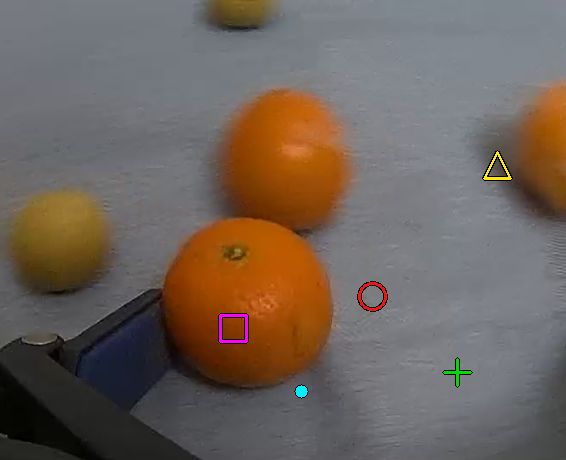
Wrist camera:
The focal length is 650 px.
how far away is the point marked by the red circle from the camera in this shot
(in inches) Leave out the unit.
6.0
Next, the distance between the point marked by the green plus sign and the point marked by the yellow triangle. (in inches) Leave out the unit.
2.7
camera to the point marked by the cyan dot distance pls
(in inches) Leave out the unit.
5.4
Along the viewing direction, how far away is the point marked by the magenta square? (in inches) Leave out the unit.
5.1
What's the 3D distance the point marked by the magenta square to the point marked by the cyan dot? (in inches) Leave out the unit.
0.9
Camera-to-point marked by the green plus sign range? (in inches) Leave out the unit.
5.4
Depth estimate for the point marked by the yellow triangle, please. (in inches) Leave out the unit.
7.0
